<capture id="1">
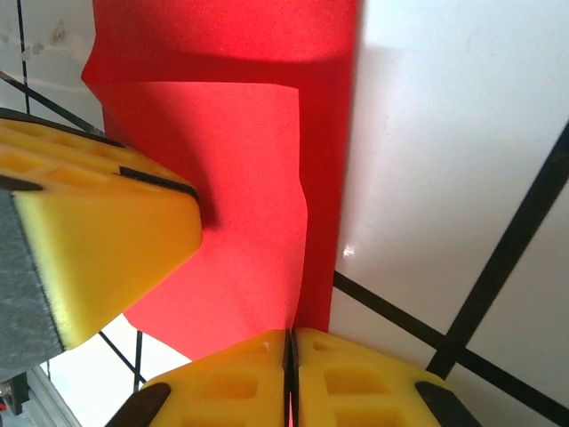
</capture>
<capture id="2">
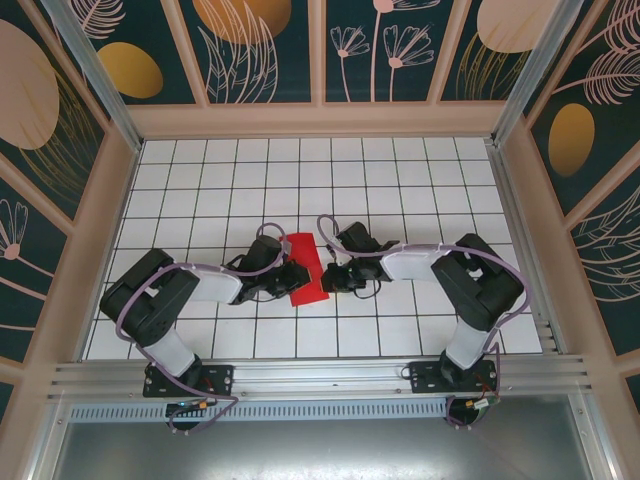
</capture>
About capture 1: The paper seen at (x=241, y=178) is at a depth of 9.0cm.
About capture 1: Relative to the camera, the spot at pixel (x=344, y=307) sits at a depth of 8.3cm.
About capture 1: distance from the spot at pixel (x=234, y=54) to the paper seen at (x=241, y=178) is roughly 3.0cm
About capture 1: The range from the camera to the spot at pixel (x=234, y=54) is 8.4cm.
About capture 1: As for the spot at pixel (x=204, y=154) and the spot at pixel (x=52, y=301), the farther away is the spot at pixel (x=204, y=154).
